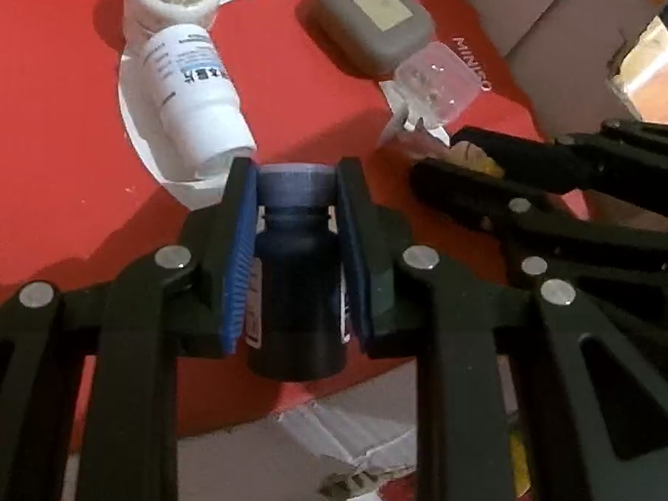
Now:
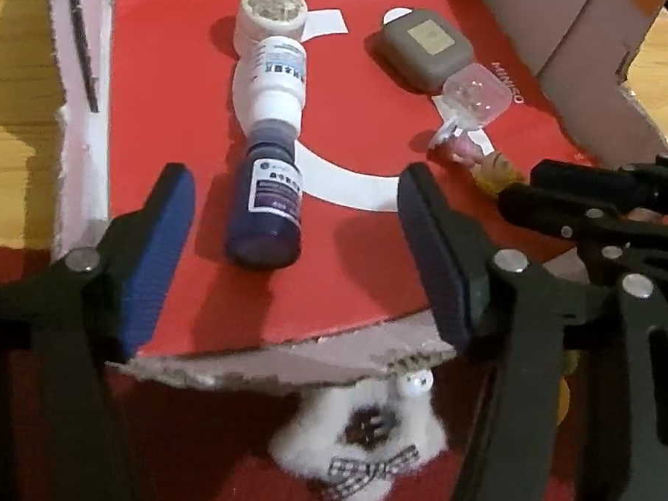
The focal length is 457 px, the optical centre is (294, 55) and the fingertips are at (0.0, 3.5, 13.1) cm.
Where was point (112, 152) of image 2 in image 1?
out of view
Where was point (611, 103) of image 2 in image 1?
[599, 101]
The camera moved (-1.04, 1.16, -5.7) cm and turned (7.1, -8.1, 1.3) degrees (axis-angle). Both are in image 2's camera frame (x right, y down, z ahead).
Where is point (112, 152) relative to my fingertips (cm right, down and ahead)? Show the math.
Same point in image 1: out of view, so can't triangulate
Depth by eye ≈ 18.6 cm
Right of the camera ≈ -8.0 cm
Down from the camera ≈ 4.2 cm
From the fingertips = (right, down, depth) - fingertips = (-8.0, 4.2, 18.6) - (0.0, 3.5, 13.1) = (-8.0, 0.7, 5.5) cm
Between the fingers? no
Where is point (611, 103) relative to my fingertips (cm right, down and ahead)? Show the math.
Same point in image 1: (599, 101)
Lens distortion: too large to triangulate
Depth by eye ≈ 21.9 cm
Right of the camera ≈ 18.5 cm
Down from the camera ≈ 2.8 cm
From the fingertips = (right, down, depth) - fingertips = (18.5, 2.8, 21.9) - (0.0, 3.5, 13.1) = (18.5, -0.7, 8.8) cm
Between the fingers? no
